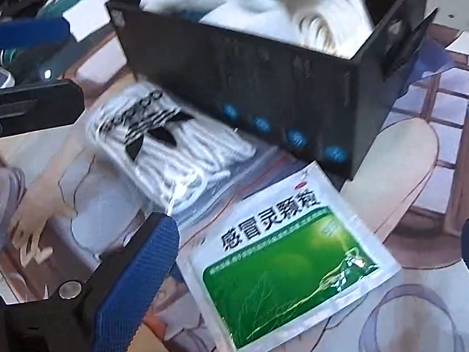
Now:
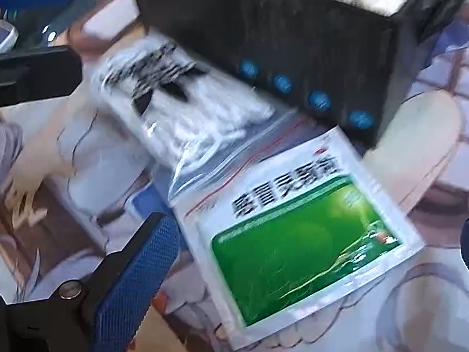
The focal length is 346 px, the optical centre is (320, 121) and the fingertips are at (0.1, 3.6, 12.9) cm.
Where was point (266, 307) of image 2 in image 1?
[255, 330]
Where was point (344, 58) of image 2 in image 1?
[313, 99]
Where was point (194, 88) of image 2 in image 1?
[181, 133]
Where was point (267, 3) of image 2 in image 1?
[240, 51]
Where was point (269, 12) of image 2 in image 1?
[242, 59]
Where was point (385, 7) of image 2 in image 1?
[348, 47]
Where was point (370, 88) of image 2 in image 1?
[340, 125]
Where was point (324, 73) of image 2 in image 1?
[298, 114]
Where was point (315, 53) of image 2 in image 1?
[288, 96]
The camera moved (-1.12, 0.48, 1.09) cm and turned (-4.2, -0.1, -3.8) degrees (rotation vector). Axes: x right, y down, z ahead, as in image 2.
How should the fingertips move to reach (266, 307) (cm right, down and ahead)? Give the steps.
In image 1: (255, 330)
Lens distortion: too large to triangulate
Depth: about 11.5 cm
Right of the camera: about -2.0 cm
Down from the camera: about 6.9 cm
Offset = (right, down, depth) - fingertips = (-2.0, 6.9, 11.5) - (0.1, 3.6, 12.9) = (-2.1, 3.3, -1.4) cm
Is that point where the fingertips would close? no
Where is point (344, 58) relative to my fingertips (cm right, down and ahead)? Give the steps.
In image 1: (313, 99)
Lens distortion: small
Without the rotation = (313, 99) rotated by (4.2, 0.1, 3.8) degrees = (316, 73)
Parallax in x = 316 - 344 = -28 px
Pixels from centre = 316 - 320 = -4 px
Depth = (focal length * move right - pixels from centre * move ahead) / parallax = (346 * (-1.12) - (-4) * 1.09) / (-28) = (-387.52 - (-4.36)) / (-28) = -383.16 / (-28) = 13.7 cm
Right of the camera = (x - centre x) * depth / focal length = (344 - 320) * 13.7 / 346 = 1.0 cm
Down from the camera = (y - centre y) * depth / focal length = (58 - 121) * 13.7 / 346 = -2.5 cm
Offset = (right, down, depth) - fingertips = (1.0, -2.5, 13.7) - (0.1, 3.6, 12.9) = (0.9, -6.1, 0.8) cm
Is that point where the fingertips would close? no
